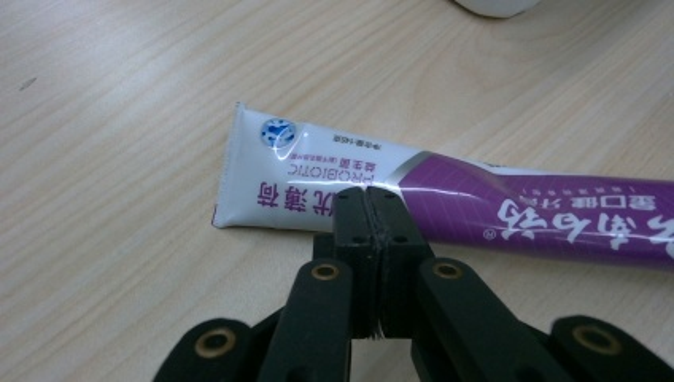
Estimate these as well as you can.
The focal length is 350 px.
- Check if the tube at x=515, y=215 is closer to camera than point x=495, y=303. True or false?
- False
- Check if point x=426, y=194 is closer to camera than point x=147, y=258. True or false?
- True
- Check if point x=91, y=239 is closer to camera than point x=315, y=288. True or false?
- False
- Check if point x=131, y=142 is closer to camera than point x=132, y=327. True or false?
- False
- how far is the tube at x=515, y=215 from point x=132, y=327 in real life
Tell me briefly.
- Close to 12.9 cm.
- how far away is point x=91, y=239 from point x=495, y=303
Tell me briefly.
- Straight line: 13.9 cm.
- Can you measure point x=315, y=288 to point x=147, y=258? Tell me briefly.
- Best guess: 8.9 cm.
